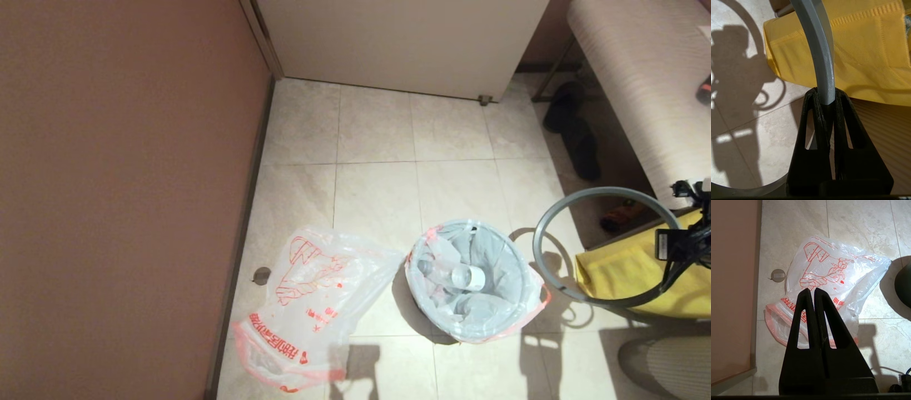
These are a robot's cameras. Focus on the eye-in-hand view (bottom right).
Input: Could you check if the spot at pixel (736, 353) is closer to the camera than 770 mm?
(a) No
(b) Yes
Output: b
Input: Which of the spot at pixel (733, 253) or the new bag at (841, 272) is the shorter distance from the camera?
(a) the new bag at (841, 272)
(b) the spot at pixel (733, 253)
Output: b
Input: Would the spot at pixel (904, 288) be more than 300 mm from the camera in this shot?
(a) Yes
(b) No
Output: a
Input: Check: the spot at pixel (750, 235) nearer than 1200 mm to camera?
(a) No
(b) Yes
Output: b
